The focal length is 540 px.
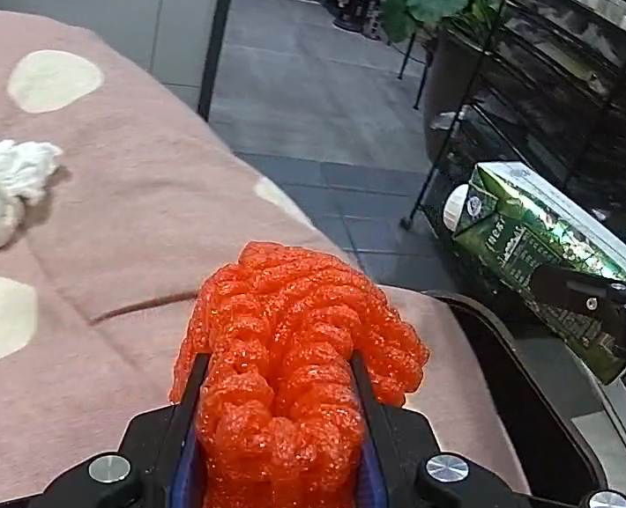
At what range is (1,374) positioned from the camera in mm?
188

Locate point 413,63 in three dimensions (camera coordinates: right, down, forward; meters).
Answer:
(0.685, -1.273, 3.449)

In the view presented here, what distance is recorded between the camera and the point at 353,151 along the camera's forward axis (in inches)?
88.74

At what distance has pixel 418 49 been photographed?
11.847ft

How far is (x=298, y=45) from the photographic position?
322.1 centimetres

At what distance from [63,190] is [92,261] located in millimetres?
63

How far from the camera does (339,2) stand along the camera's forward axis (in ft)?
13.133

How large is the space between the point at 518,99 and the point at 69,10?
112.3 centimetres

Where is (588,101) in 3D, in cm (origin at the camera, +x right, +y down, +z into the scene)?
(56.6, -30.4, 97.3)

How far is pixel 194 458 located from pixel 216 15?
1.346 meters

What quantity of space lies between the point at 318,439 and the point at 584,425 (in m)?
1.343

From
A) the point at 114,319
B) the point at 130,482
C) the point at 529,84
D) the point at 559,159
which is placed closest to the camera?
the point at 130,482

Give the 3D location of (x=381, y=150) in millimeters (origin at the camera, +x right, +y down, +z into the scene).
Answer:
(302, -454, 2335)

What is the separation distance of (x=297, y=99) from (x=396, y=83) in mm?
853

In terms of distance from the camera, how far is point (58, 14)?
114.1cm

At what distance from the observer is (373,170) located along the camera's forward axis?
1.860 m

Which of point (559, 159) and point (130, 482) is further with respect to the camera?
point (559, 159)

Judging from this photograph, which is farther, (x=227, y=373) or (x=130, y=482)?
(x=227, y=373)

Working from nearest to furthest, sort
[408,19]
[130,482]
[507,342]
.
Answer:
[130,482], [507,342], [408,19]

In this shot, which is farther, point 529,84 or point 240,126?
point 240,126

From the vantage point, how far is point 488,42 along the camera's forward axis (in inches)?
50.35

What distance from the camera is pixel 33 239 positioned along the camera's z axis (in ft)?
0.869

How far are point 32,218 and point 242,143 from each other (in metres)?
1.834
